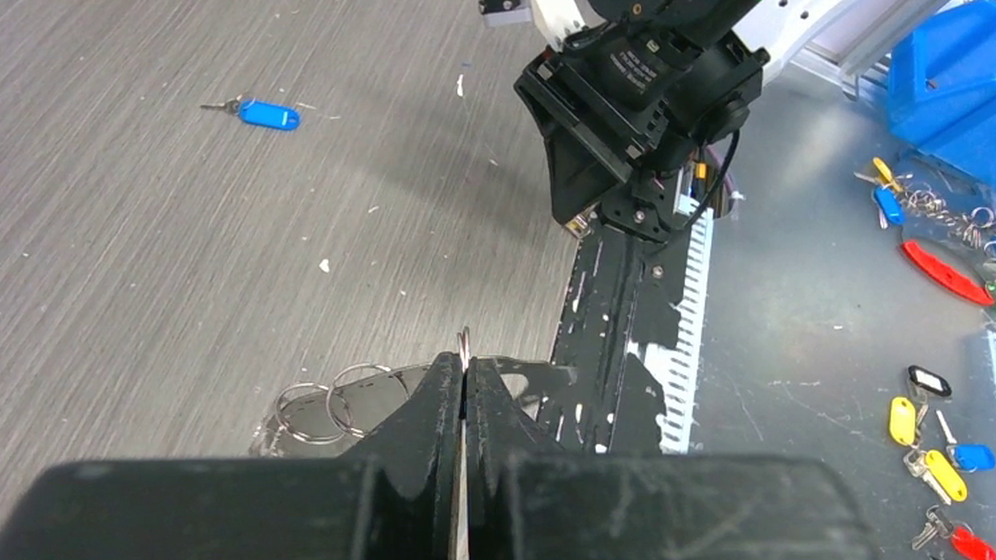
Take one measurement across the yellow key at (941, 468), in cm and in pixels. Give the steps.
Physical span ~ 5.0 cm
Opposite edges: (928, 451), (964, 499)
Span in the image = sqrt((964 - 928)**2 + (499 - 451)**2) = 60 px
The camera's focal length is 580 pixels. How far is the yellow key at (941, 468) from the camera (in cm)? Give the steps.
Distance = focal length * physical span / span in the image = 580 * 5.0 / 60 = 48.3 cm
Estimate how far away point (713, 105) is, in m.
0.45
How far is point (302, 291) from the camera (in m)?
0.43
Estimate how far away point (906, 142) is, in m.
0.71
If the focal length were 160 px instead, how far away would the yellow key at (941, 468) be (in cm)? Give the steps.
Distance = focal length * physical span / span in the image = 160 * 5.0 / 60 = 13.3 cm
